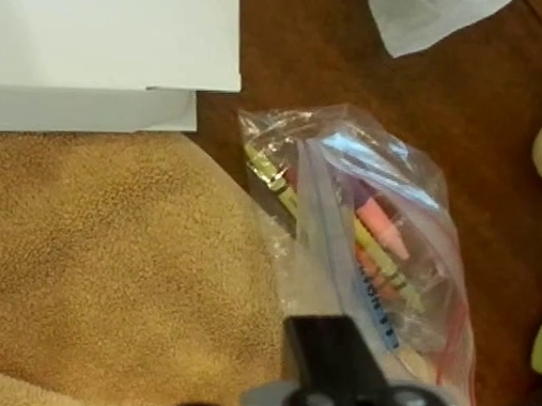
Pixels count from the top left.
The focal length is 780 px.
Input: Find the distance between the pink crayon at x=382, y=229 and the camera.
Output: 36.3 cm
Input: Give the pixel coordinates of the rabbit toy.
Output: not in the image
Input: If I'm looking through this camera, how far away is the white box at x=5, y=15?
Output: 28.3 cm
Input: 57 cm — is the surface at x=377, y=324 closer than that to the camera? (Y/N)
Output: Y
